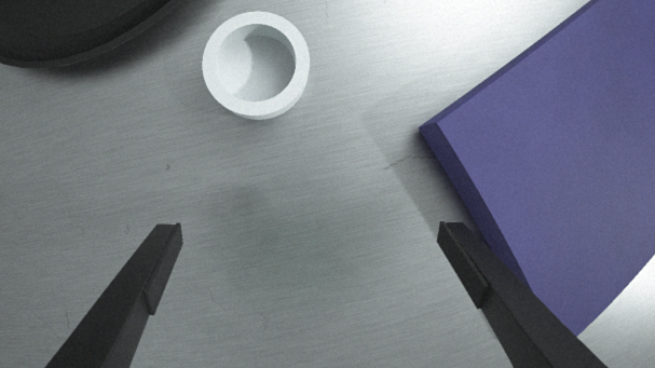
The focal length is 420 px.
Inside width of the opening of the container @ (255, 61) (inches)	1.1
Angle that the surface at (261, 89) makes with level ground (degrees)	0
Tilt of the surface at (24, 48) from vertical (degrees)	63
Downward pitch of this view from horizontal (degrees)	85
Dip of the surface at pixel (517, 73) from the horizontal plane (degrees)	0
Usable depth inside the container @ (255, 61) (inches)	0.5
